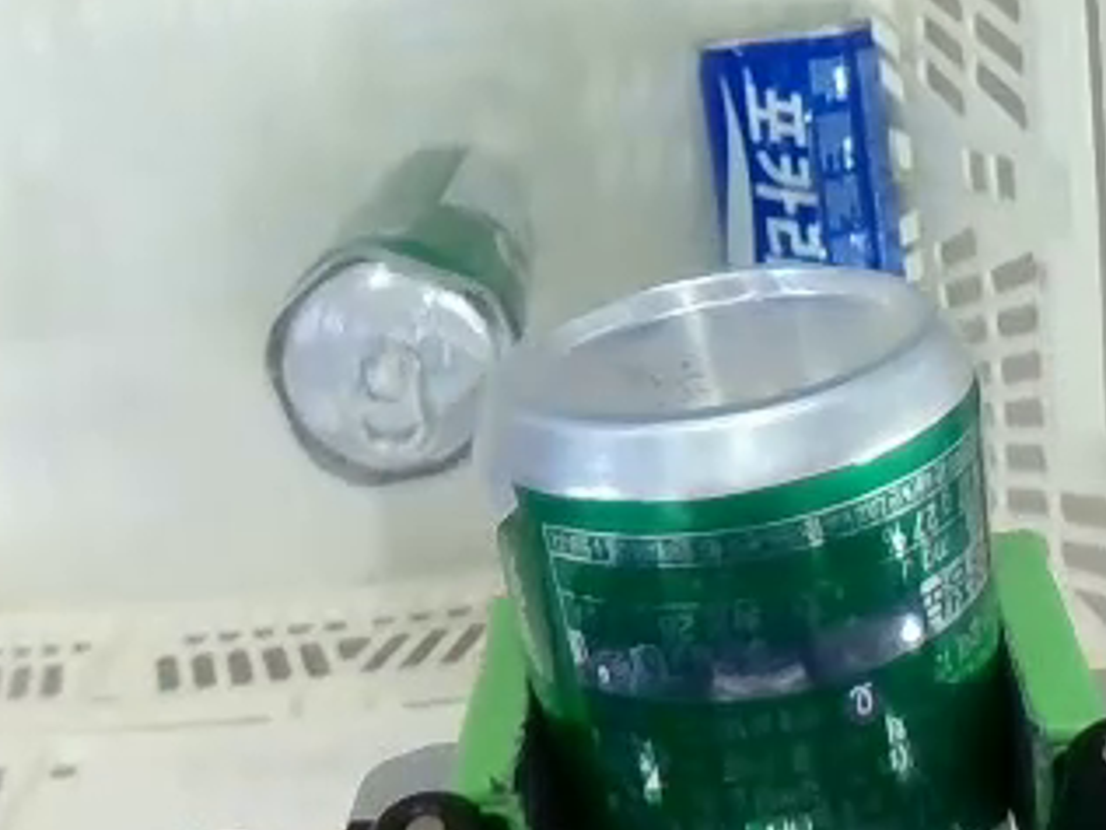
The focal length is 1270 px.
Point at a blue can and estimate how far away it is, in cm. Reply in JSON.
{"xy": [796, 141], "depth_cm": 34.1}
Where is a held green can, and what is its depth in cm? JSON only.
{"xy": [761, 691], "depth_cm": 10.8}
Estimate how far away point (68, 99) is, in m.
0.355
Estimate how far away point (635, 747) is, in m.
0.112
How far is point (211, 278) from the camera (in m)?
0.370
